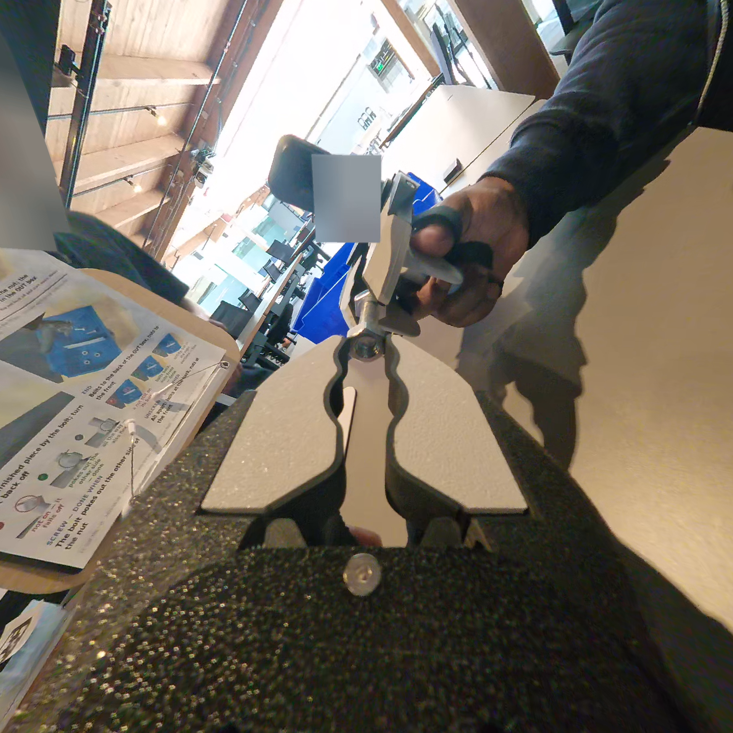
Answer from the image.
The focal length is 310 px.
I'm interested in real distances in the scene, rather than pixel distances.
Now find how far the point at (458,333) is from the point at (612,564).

roughly 29.6 centimeters

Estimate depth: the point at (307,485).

roughly 6.6 centimeters

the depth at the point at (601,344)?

roughly 20.7 centimeters

